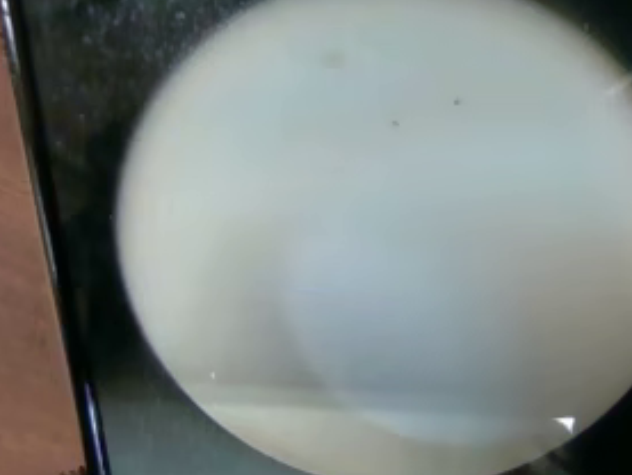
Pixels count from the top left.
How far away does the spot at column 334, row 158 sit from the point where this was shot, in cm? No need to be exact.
7 centimetres.
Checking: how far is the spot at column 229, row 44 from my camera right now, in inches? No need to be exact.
3 inches.
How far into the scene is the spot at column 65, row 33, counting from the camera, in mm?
72 millimetres.
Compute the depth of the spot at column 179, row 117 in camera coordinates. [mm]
72 millimetres.
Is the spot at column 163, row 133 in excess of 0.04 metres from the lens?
Yes.
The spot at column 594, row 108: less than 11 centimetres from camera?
Yes.
